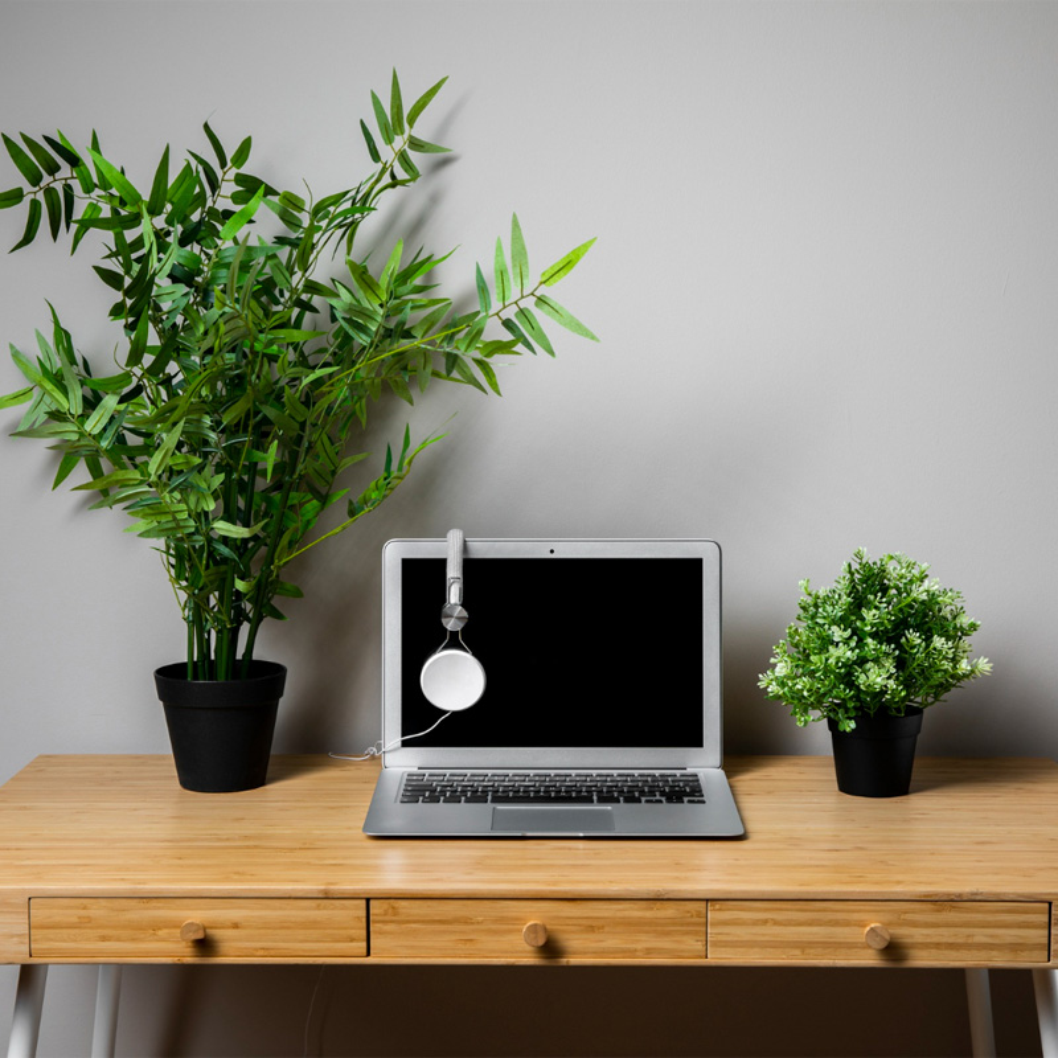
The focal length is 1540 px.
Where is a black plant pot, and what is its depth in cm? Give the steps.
Location: (221, 725)
Edge pixels: (214, 792), (225, 680)
Span in pixels = √((225 - 214)² + (792 - 680)²) = 113 px
Physical span ≈ 10.6 cm
Distance from the camera = focal length · physical span / span in pixels = 1540 · 10.6 / 113 = 144.5 cm
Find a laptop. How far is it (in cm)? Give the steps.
Location: (557, 691)
Edge pixels: (382, 701), (718, 683)
Span in pixels = √((718 - 382)² + (701 - 683)²) = 336 px
Physical span ≈ 32.5 cm
Distance from the camera = focal length · physical span / span in pixels = 1540 · 32.5 / 336 = 149.0 cm
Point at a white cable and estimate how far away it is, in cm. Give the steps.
Location: (390, 745)
Edge pixels: (335, 759), (451, 714)
Span in pixels = √((451 - 335)² + (759 - 714)²) = 124 px
Physical span ≈ 12.6 cm
Distance from the camera = focal length · physical span / span in pixels = 1540 · 12.6 / 124 = 156.5 cm
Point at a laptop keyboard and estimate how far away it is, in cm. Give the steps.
Location: (552, 787)
Edge pixels: (401, 790), (700, 787)
Span in pixels = √((700 - 401)² + (790 - 787)²) = 299 px
Physical span ≈ 27.8 cm
Distance from the camera = focal length · physical span / span in pixels = 1540 · 27.8 / 299 = 143.2 cm
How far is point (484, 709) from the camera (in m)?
1.491
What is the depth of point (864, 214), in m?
1.603
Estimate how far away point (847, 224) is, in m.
1.603
